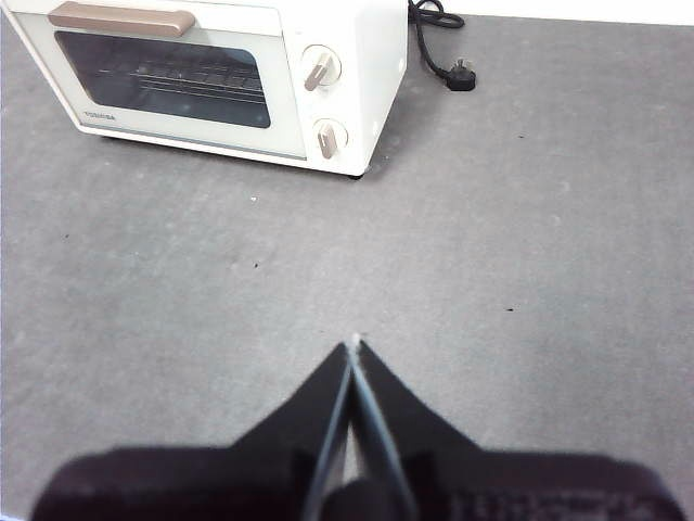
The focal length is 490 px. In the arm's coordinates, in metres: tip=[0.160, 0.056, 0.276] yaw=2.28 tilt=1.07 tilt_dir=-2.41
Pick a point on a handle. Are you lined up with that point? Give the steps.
Handle: at (171, 24)
Going straight down, the gripper lands: below the image
Offset right in the image ≈ -0.155 m
Offset up in the image ≈ 0.343 m
Image right, in the arm's axes = (cos(yaw), sin(yaw)) = (cos(2.28), sin(2.28)) = (-0.651, 0.759)
Image up, in the arm's axes = (-sin(yaw), cos(yaw)) = (-0.759, -0.651)
Move = offset right * image right + offset up * image up = -0.155 * (-0.651, 0.759) + 0.343 * (-0.759, -0.651) = (-0.159, -0.341) m
Goal = tip + move = (0.160, 0.056) + (-0.159, -0.341) = (0.001, -0.285) m
Distance to move = sqrt((-0.159)^2 + (-0.341)^2) = 0.376 m
Lined up (within 0.02 m)? 0.376 >= 0.02, so no
